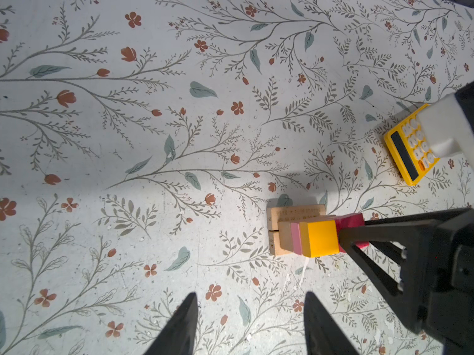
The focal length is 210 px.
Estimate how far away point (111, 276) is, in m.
0.20
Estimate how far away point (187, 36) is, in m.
0.25
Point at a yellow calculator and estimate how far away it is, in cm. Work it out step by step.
Location: (414, 156)
Edges: (404, 119), (429, 169)
Size in pixels = √((429 - 404)² + (169 - 119)²) = 56 px
Real size ≈ 8.5 cm
Depth = focal length · real size / size in pixels = 210 · 8.5 / 56 = 31.9 cm
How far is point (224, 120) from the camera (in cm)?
25.1
